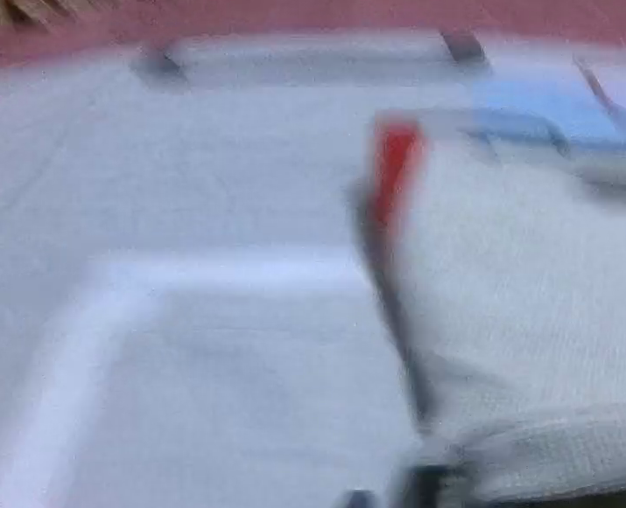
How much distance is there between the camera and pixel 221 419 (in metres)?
0.187

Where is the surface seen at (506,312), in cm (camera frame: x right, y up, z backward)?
(5.9, -1.8, -19.4)

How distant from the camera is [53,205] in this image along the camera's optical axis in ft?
0.970

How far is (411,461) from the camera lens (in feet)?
0.545

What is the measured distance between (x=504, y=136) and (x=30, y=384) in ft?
0.848

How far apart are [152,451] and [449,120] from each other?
25.2cm

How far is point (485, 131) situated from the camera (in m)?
0.340

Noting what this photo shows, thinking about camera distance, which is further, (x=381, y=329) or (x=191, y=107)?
(x=191, y=107)

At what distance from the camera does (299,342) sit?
212 millimetres

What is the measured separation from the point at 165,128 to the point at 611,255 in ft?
0.815

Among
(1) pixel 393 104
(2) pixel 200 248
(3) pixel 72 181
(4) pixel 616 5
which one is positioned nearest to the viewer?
(2) pixel 200 248

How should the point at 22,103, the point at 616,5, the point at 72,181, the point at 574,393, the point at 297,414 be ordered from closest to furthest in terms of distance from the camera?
the point at 574,393 < the point at 297,414 < the point at 72,181 < the point at 22,103 < the point at 616,5

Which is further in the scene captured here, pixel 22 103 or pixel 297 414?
pixel 22 103

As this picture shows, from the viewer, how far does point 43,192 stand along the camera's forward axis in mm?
309

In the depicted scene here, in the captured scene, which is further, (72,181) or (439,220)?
(72,181)

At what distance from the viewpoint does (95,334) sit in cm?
22.0

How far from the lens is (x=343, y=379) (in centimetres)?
19.6

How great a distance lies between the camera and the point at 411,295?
21.0cm

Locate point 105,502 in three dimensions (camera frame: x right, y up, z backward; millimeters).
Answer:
(-60, -65, -164)

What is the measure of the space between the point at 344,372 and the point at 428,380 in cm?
2.8

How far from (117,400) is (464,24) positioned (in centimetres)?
130.5

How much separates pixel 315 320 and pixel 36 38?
1.539 metres

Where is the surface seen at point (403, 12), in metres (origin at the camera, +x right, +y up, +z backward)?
(0.185, 0.558, -1.411)
